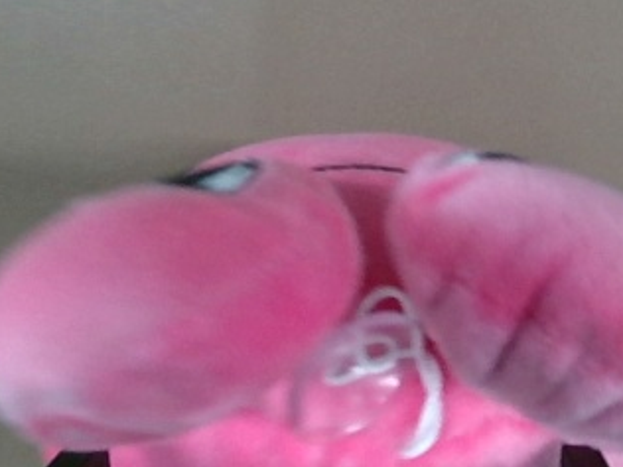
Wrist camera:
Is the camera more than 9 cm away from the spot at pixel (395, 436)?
yes
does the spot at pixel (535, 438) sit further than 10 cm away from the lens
yes
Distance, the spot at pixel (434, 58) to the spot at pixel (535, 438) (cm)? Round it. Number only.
13
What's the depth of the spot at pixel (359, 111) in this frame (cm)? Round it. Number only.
27
